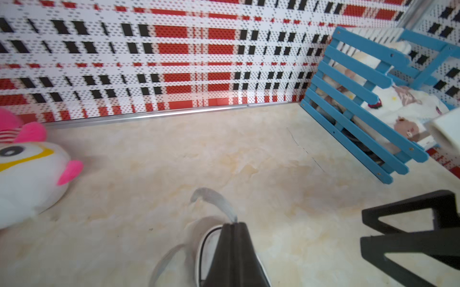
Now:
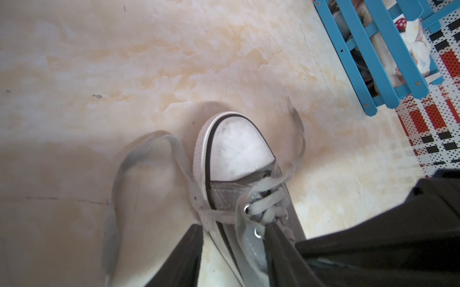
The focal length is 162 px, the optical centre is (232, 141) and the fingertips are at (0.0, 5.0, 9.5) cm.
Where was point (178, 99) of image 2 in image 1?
[193, 219]
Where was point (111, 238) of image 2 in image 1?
out of view
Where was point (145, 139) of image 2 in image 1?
[171, 251]
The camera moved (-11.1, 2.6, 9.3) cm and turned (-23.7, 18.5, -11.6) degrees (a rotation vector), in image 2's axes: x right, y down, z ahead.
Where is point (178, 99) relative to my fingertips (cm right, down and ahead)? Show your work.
In image 1: (193, 219)
Lens distortion: small
With the camera's turn undone = (193, 219) rotated by (23.7, -18.5, 11.6) degrees = (128, 137)
Parallax in x = 128 - 178 = -50 px
Pixels from centre = 128 - 232 = -104 px
Depth = (focal length * move right - pixels from centre * move ahead) / parallax = (162 * (-11.1) - (-104) * 9.3) / (-50) = (-1798.2 - (-967.2)) / (-50) = -831 / (-50) = 16.6 cm
Right of the camera: about -5.6 cm
Down from the camera: about -4.0 cm
From the fingertips = (right, down, depth) - fingertips = (-5.6, -4.0, 16.6) - (0.0, 5.0, 9.5) = (-5.6, -9.0, 7.1) cm
Would the fingertips close on that exact spot? no
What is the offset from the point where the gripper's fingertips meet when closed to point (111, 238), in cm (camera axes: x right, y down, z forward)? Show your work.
In image 1: out of view, so can't triangulate
Depth by eye: about 11.0 cm
Right of the camera: about -8.3 cm
Down from the camera: about 6.2 cm
From the fingertips = (right, down, depth) - fingertips = (-8.3, 6.2, 11.0) - (0.0, 5.0, 9.5) = (-8.3, 1.2, 1.5) cm
Would the fingertips close on that exact spot? no
